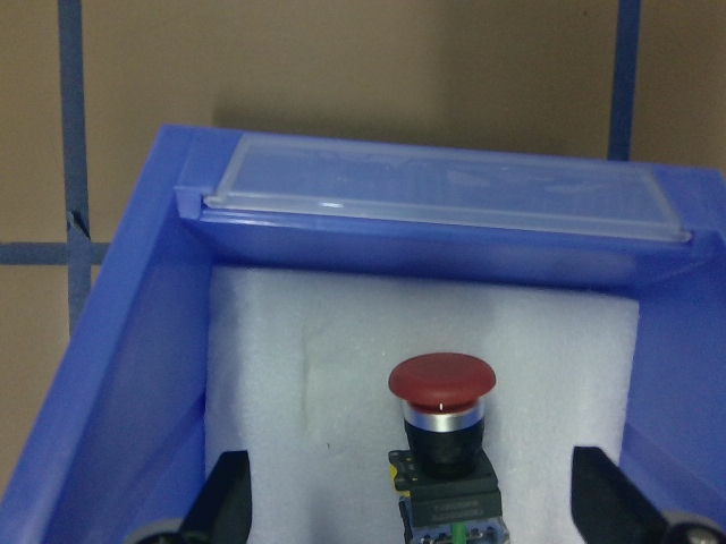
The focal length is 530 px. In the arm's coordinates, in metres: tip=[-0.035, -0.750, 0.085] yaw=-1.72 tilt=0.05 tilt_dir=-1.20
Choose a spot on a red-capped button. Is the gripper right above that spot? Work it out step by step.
Red-capped button: at (439, 382)
Spot straight below the gripper: (392, 404)
Error right in the image ≈ 0.014 m
Error up in the image ≈ 0.018 m
Image right, in the arm's axes = (cos(yaw), sin(yaw)) = (cos(-1.72), sin(-1.72)) = (-0.149, -0.989)
Image up, in the arm's axes = (-sin(yaw), cos(yaw)) = (0.989, -0.149)
Move = error right × image right + error up × image up = 0.014 × (-0.149, -0.989) + 0.018 × (0.989, -0.149) = (0.016, -0.017) m
Target = tip + move = (-0.035, -0.750) + (0.016, -0.017) = (-0.019, -0.767) m
Length of the move = √(0.016² + (-0.017)²) = 0.023 m
Lined up (within 0.02 m)? 0.023 ≥ 0.02, so no
